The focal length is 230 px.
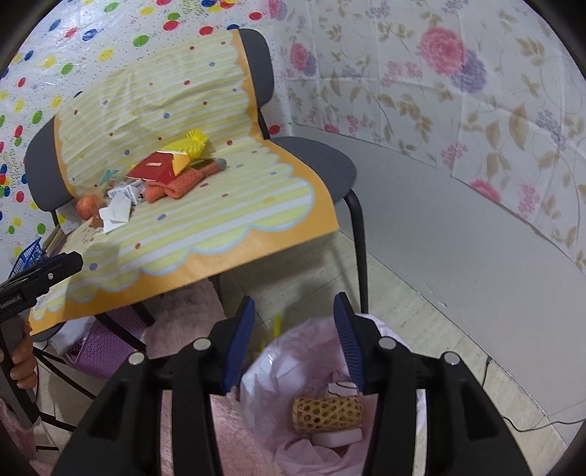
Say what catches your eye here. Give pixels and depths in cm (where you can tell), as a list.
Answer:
- black cable (526, 431)
- purple perforated box (99, 348)
- woven wicker tube (328, 413): 34.8 cm
- pink bag (278, 359): 32.9 cm

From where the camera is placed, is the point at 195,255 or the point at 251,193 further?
the point at 251,193

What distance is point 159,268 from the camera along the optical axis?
23.7 cm

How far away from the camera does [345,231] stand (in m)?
0.890

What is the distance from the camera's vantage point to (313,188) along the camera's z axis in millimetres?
278

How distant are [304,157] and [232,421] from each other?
38.1 cm

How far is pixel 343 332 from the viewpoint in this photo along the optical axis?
0.100 meters

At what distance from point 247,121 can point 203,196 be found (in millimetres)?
316

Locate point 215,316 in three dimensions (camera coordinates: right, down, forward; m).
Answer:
(-0.143, 0.129, 0.390)

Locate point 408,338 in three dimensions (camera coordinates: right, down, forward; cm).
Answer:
(33.5, 26.1, 55.1)

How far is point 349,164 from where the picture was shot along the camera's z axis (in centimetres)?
32.1

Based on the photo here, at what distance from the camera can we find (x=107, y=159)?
1.292ft

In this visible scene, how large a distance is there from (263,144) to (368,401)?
600 mm

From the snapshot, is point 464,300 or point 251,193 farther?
point 464,300

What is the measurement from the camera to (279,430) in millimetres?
302

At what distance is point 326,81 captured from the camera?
539mm

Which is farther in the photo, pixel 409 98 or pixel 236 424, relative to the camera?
pixel 409 98

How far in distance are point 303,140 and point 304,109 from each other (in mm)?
384
